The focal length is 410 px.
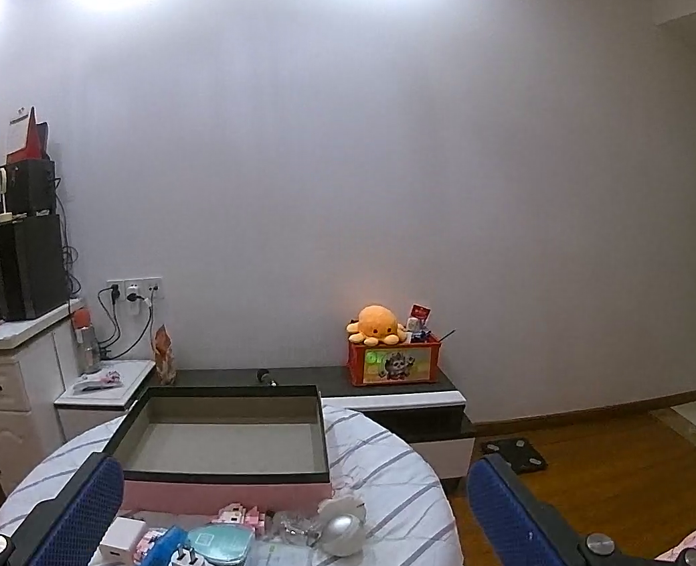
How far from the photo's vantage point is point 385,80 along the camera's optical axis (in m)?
1.54

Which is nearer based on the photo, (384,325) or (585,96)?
(384,325)

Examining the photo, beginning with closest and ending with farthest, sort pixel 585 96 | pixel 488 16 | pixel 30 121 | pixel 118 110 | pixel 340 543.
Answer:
pixel 340 543
pixel 30 121
pixel 118 110
pixel 488 16
pixel 585 96

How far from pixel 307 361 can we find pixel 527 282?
1.05 meters

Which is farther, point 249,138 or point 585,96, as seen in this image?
point 585,96

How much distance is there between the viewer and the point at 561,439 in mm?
1778

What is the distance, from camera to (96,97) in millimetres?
1357

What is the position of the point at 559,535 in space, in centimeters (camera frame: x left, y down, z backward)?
(-4.8, 5.1, -6.9)

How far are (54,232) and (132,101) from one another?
0.61 meters

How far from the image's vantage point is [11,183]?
3.548 ft

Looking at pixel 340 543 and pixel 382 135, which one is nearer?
pixel 340 543

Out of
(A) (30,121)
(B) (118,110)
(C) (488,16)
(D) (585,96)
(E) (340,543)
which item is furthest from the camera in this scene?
(D) (585,96)

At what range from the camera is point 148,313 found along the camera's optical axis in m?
1.51

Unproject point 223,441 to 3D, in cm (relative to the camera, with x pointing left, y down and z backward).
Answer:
(17.8, 22.9, -54.9)

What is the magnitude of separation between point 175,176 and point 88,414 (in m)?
0.95

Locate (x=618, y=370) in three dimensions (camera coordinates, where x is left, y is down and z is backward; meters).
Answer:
(-1.555, 0.421, -1.948)

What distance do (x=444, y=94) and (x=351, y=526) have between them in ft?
5.44

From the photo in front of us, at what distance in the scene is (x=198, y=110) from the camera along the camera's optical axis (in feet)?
4.74

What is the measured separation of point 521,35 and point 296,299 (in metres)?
1.65

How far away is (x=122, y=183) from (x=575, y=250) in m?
2.02

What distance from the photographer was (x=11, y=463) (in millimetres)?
998

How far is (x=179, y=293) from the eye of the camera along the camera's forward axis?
5.035 feet

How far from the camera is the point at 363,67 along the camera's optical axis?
151.8 centimetres
